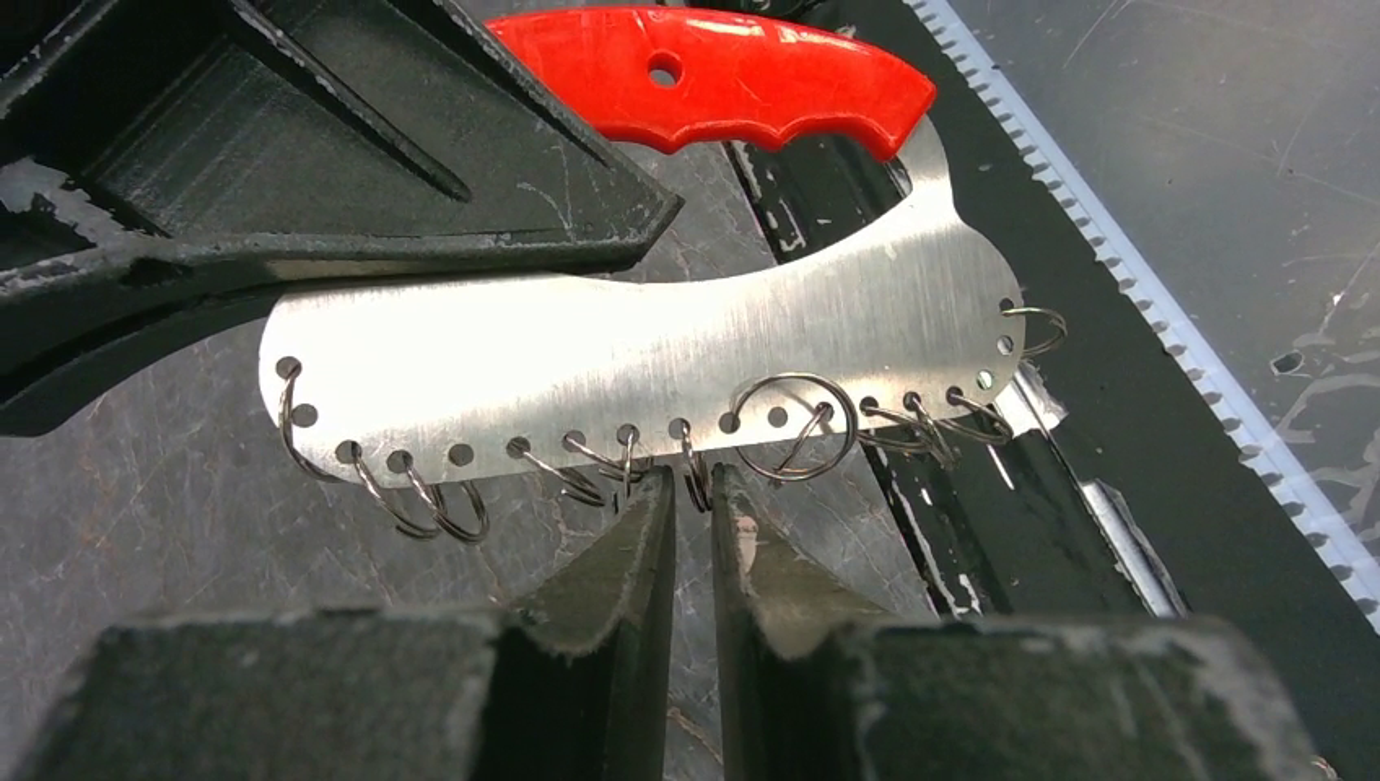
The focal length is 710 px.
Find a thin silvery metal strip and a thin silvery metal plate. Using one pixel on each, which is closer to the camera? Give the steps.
Thin silvery metal strip: pixel (1266, 454), depth: about 23.9 cm
Thin silvery metal plate: pixel (586, 357), depth: about 12.8 cm
Comparison: 12.8 < 23.9
Answer: thin silvery metal plate
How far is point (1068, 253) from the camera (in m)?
0.286
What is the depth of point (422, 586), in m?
0.314
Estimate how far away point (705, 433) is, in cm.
13.1
